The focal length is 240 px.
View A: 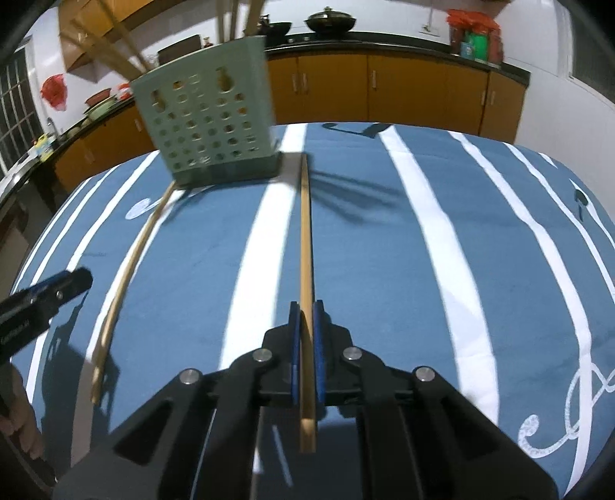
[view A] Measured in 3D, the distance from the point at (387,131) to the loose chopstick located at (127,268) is 35.6 cm.
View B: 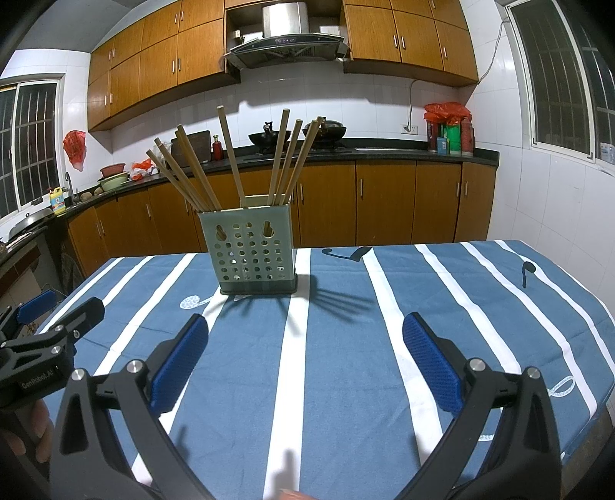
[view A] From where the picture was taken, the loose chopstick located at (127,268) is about 16.6 cm away.
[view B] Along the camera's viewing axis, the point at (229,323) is 30.9 cm out.
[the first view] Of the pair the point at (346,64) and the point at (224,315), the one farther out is the point at (346,64).
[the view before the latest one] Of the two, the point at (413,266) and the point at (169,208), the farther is the point at (169,208).
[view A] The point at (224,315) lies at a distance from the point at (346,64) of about 135.0 cm.
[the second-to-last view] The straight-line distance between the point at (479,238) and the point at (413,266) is 7.4 cm.
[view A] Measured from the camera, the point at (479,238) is 15.5 cm away.
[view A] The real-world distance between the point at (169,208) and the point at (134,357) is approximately 16.0 cm.
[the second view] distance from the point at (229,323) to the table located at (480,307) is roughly 37.8 cm
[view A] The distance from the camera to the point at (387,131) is 29.4 cm.
